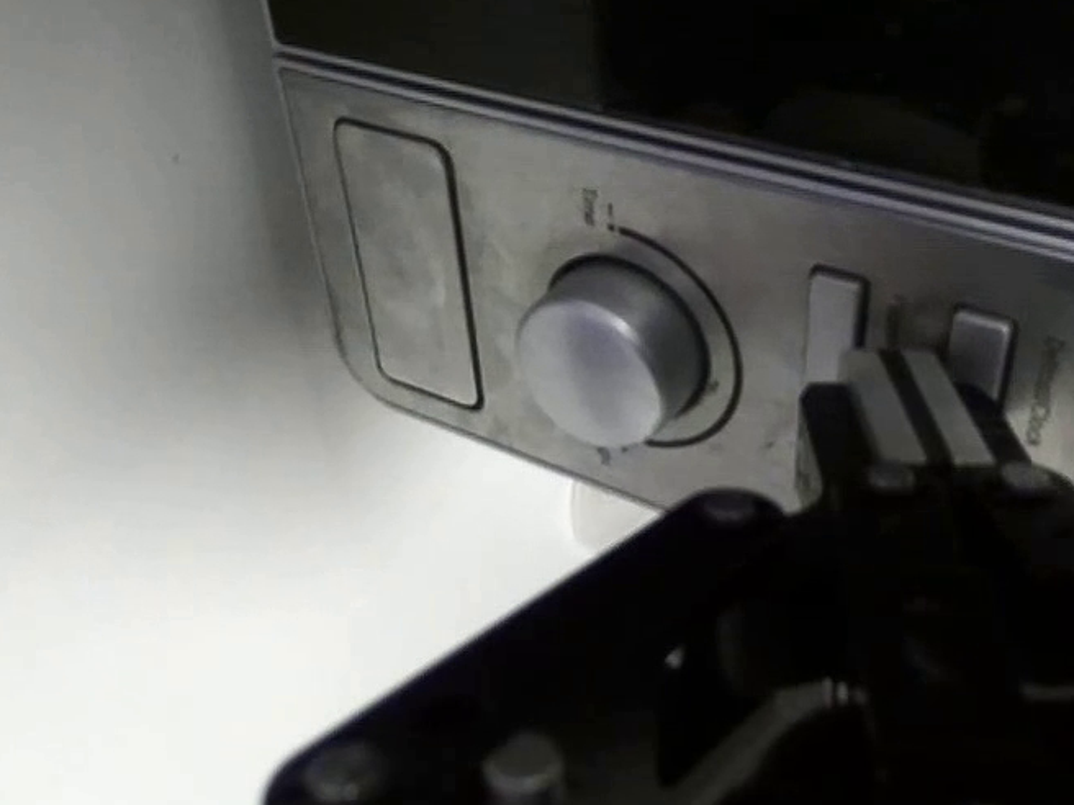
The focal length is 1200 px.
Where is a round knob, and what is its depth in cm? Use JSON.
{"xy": [606, 336], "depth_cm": 18.5}
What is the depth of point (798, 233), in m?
0.17
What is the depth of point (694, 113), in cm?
16.7
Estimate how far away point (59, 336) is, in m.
0.20
